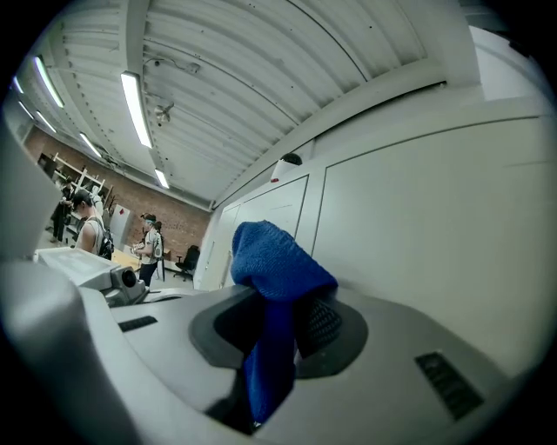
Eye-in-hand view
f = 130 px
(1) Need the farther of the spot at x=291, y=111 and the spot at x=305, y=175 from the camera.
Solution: spot at x=291, y=111
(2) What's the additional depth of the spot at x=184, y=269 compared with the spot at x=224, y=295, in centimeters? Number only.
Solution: 383.0
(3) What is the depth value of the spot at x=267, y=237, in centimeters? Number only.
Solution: 9.2
